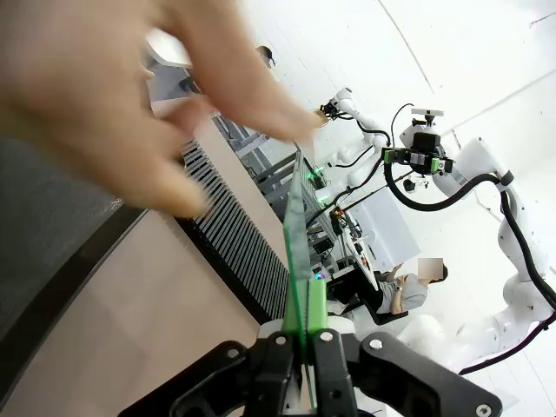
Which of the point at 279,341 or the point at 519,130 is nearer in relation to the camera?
the point at 279,341

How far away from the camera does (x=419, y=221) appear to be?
171.62 inches

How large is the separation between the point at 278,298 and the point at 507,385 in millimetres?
2766

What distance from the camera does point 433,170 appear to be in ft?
1.78

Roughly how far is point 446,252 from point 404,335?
11.741 feet

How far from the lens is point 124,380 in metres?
0.23

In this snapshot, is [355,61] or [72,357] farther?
[355,61]

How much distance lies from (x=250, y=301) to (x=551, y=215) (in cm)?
427.5

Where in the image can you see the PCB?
(295,235)

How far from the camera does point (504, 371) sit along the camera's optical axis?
203.0 cm

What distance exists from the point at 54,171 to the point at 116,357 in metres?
0.20

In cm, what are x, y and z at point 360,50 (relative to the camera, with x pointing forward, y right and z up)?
(343.4, 101.2, 199.4)

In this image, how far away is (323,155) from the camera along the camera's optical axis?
134.87 inches

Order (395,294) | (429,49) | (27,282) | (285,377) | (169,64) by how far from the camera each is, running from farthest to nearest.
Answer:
(429,49) → (395,294) → (169,64) → (27,282) → (285,377)

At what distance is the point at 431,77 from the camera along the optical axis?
11.338 ft

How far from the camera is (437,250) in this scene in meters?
3.94

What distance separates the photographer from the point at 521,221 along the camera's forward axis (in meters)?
0.61

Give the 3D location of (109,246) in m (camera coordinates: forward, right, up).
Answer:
(0.299, -0.177, -0.035)
